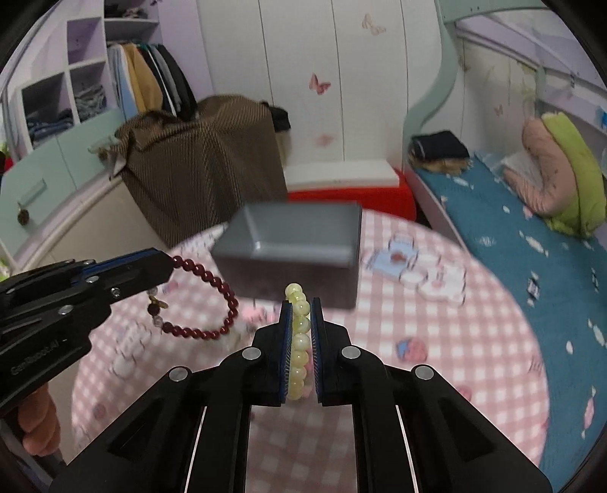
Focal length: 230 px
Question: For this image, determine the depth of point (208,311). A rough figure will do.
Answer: 25 centimeters.

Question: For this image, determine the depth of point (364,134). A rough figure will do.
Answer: 127 centimeters.

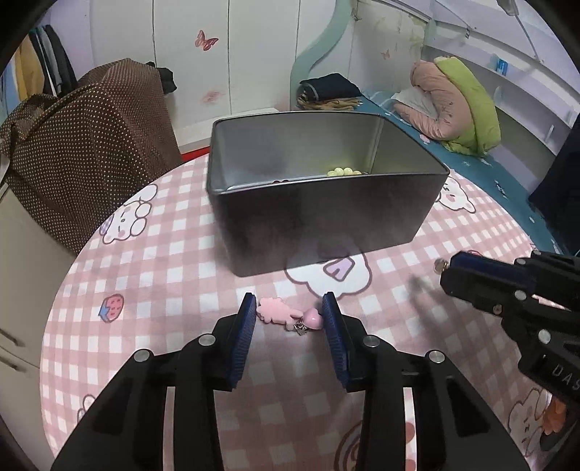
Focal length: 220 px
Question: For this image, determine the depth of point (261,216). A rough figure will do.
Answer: 10 centimeters.

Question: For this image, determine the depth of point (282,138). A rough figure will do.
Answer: 17 centimeters.

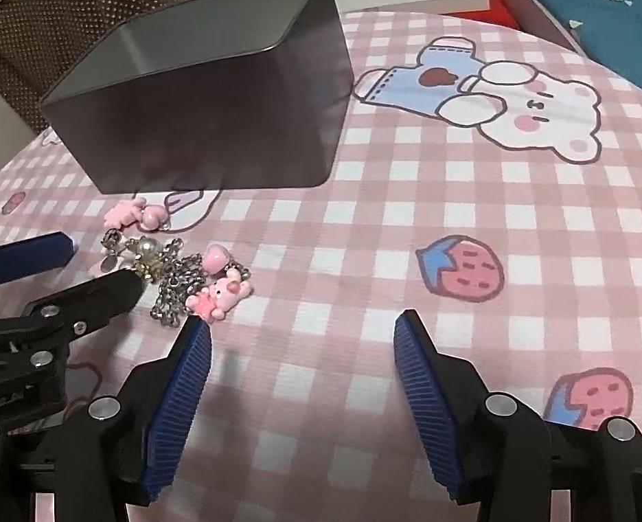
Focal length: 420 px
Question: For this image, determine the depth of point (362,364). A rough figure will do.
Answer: 13 centimeters.

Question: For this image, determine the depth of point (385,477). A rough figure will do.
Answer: 11 centimeters.

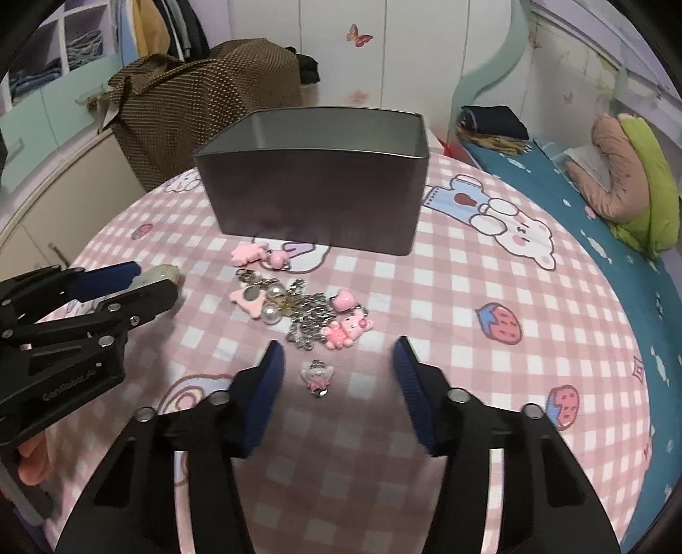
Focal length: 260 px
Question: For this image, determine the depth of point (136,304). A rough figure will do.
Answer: 11 centimeters.

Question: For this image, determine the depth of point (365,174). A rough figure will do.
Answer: 13 centimeters.

